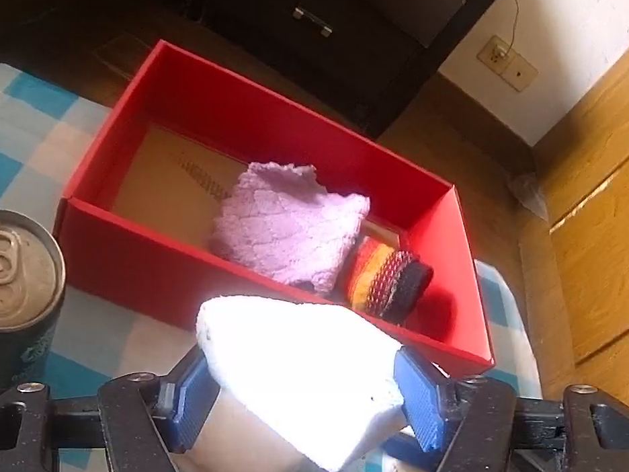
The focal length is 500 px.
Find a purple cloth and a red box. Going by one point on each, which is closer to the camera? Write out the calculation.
Purple cloth: at (287, 222), depth ≈ 37.7 cm
Red box: at (151, 250), depth ≈ 24.1 cm
Depths: 24.1 < 37.7
Closer: red box
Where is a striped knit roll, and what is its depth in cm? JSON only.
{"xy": [386, 280], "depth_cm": 34.5}
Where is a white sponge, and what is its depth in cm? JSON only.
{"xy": [299, 371], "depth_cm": 12.0}
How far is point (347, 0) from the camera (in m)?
0.925
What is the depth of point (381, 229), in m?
0.454
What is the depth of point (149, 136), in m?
0.371
